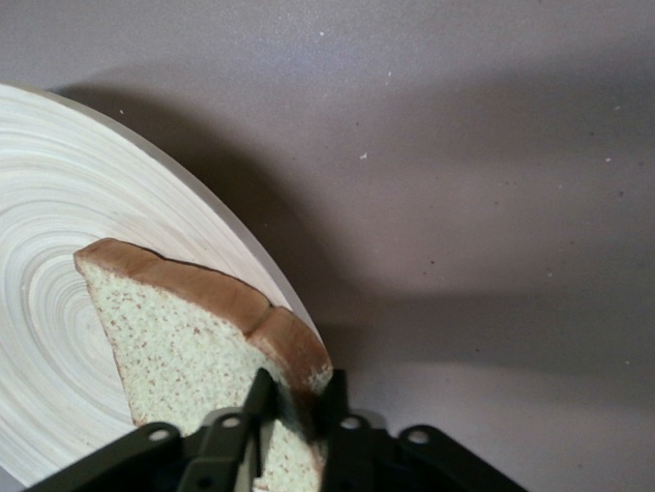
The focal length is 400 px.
<question>I'd like the distance from the camera to the plate near (59, 265). Answer in cm.</question>
<answer>22.2cm</answer>
<question>Could you figure out which of the bread near (191, 349) and the surface at (527, 80) is farther away?</question>
<answer>the bread near (191, 349)</answer>
<question>How distant is the surface at (230, 31) from the surface at (340, 270), in cm?</question>
<answer>10.9cm</answer>
<question>Straight-line distance, the bread near (191, 349) to the surface at (480, 246), in cm?</question>
<answer>12.4cm</answer>
<question>How far away from the viewer does the surface at (593, 473) sit, in cm?</question>
<answer>18.9cm</answer>
<question>I want to know how far the surface at (537, 173) is from the camera. Answer in cm.</question>
<answer>14.4cm</answer>
<question>Camera-to-surface at (480, 246) range, in cm?</question>
<answer>16.1cm</answer>
<question>So how far away from us is the surface at (554, 382) in this picture, in cm?</question>
<answer>17.6cm</answer>
